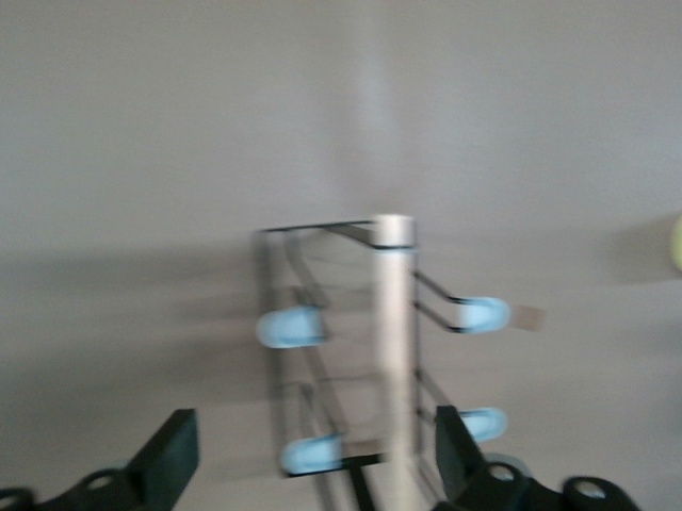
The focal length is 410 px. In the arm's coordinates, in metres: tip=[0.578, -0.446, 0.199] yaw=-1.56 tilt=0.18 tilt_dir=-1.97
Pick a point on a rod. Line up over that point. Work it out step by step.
Rod: pixel (392, 351)
Going straight down, the gripper lands at: (293, 294)
Offset right in the picture ~ 0.047 m
Offset up in the picture ~ 0.001 m
Picture right, in the arm's axes = (cos(yaw), sin(yaw)) = (cos(-1.56), sin(-1.56)) = (0.011, -1.000)
Picture up, in the arm's axes = (-sin(yaw), cos(yaw)) = (1.000, 0.011)
Move = offset right * picture right + offset up * picture up = 0.047 * (0.011, -1.000) + 0.001 * (1.000, 0.011) = (0.002, -0.047) m
Goal = tip + move = (0.578, -0.446) + (0.002, -0.047) = (0.580, -0.493) m
Length of the move = sqrt(0.002**2 + (-0.047)**2) = 0.047 m
Lined up already (within 0.02 m)? 0.047 >= 0.02, so no
